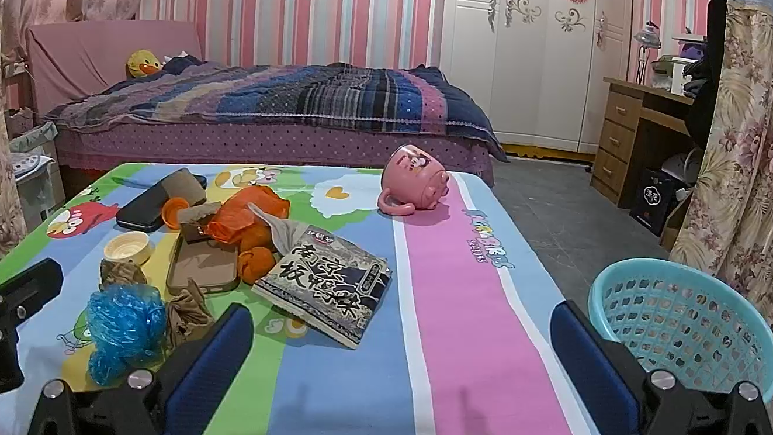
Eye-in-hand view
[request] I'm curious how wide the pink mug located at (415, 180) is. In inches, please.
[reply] ~3.4 inches
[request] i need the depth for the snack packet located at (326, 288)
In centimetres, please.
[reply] ~29.2 centimetres
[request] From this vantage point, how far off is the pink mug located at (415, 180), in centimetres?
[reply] ~47.1 centimetres
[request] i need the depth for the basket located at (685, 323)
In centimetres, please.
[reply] ~34.1 centimetres
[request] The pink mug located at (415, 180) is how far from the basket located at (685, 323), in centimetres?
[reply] ~42.3 centimetres
